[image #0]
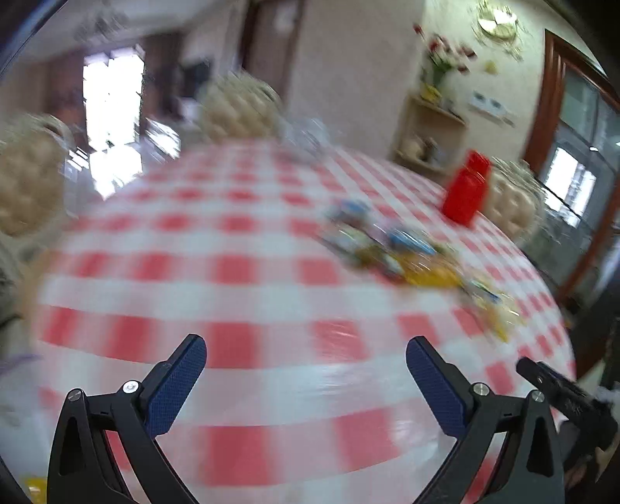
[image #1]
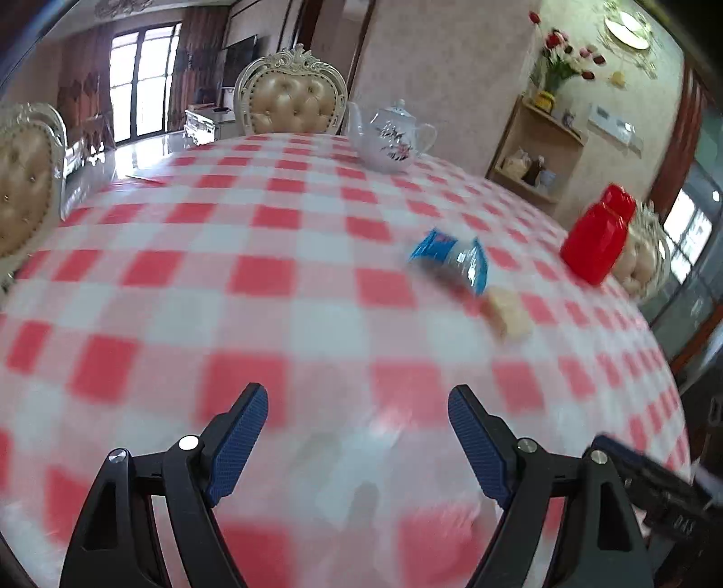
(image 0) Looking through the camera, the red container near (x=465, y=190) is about 54.4 centimetres away.
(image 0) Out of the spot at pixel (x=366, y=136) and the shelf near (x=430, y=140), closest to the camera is the shelf near (x=430, y=140).
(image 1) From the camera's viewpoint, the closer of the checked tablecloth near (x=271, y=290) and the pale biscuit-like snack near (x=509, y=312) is the checked tablecloth.
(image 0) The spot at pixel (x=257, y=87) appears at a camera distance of 112.0 centimetres.
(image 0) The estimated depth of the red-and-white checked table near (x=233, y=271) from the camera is 29.3 centimetres.
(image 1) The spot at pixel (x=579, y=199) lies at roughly 95.0 centimetres from the camera.
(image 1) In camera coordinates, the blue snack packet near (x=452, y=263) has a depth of 27.9 centimetres.
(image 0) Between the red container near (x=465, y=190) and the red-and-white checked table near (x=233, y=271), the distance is 64.0 centimetres.
